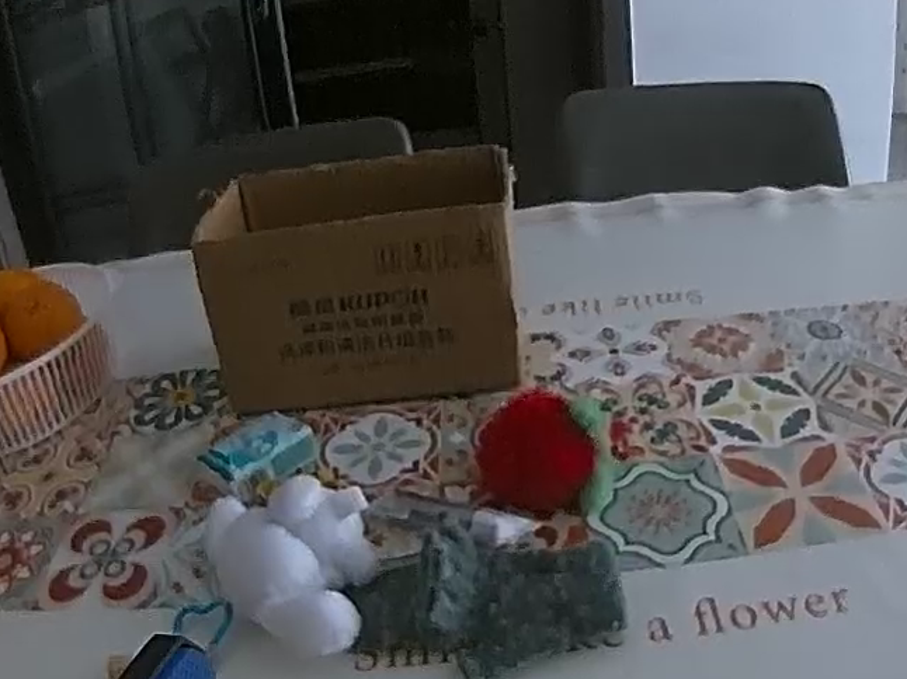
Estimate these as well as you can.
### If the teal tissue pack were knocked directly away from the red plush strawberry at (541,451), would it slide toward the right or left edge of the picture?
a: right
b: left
b

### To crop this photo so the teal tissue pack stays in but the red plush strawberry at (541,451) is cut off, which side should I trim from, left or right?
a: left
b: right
b

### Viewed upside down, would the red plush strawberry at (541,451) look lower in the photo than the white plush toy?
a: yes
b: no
a

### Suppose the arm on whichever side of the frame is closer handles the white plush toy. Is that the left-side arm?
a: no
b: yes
b

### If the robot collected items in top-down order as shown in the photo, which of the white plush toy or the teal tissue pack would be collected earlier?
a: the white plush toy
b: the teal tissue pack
b

